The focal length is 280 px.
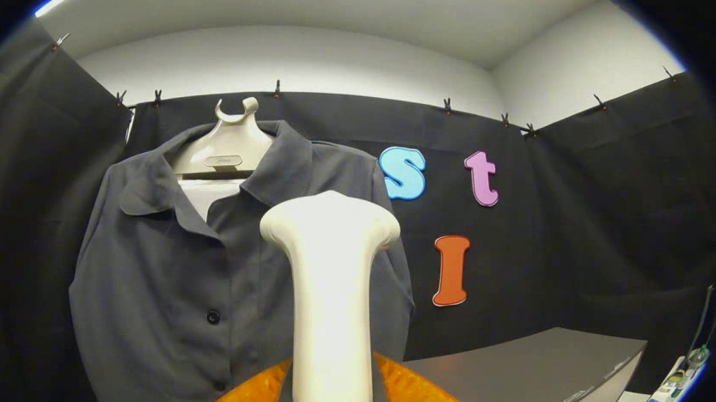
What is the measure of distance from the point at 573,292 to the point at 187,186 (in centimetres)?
148.7

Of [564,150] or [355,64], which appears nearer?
[564,150]

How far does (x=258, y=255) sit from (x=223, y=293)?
65 mm

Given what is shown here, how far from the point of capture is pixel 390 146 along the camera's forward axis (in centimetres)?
118.4

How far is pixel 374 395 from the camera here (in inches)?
3.37

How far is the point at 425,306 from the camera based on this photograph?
3.319 feet

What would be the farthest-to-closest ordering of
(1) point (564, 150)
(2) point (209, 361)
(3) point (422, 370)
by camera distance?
(1) point (564, 150)
(3) point (422, 370)
(2) point (209, 361)

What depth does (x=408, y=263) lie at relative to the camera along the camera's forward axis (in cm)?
104.4

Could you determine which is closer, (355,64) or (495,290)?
(495,290)

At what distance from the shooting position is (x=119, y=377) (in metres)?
0.179

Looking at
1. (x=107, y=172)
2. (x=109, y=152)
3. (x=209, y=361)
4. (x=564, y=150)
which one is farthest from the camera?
(x=564, y=150)

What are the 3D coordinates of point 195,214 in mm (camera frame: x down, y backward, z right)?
(12, -292, -190)

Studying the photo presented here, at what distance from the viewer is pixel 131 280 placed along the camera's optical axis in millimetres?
247

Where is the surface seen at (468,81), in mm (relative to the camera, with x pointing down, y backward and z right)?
(-1229, -2116, 960)

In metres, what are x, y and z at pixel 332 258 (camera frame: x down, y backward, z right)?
(0.033, -0.136, -0.013)

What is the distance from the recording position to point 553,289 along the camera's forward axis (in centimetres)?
107.9

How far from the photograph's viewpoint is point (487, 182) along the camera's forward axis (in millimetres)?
1231

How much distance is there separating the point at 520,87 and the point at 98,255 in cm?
276.3

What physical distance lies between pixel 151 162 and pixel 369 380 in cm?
39.5

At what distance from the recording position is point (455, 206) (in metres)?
1.153

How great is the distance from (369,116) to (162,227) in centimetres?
109.8

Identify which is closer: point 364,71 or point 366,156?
point 366,156

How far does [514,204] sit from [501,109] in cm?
138.9
